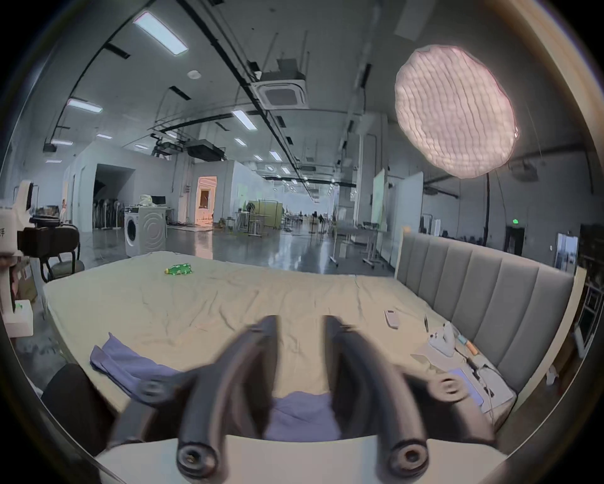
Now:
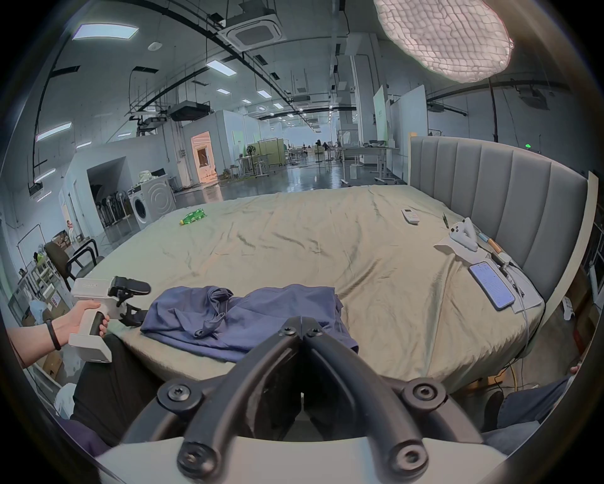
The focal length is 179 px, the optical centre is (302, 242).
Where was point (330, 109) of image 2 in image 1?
[332, 182]
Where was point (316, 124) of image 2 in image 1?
[316, 194]
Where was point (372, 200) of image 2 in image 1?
[357, 296]
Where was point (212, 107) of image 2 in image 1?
[226, 154]
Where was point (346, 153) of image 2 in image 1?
[339, 231]
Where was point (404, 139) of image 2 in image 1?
[397, 224]
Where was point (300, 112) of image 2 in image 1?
[304, 180]
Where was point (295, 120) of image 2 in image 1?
[298, 187]
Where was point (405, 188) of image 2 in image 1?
[391, 282]
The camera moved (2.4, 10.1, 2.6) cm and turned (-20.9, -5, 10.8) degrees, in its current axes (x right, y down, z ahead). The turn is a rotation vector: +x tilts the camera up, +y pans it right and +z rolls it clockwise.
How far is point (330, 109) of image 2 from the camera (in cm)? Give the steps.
In image 1: (332, 182)
Lens distortion: too large to triangulate
Estimated depth ≈ 582.5 cm
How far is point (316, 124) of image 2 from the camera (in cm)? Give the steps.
In image 1: (316, 194)
Lens distortion: too large to triangulate
Estimated depth ≈ 623.7 cm
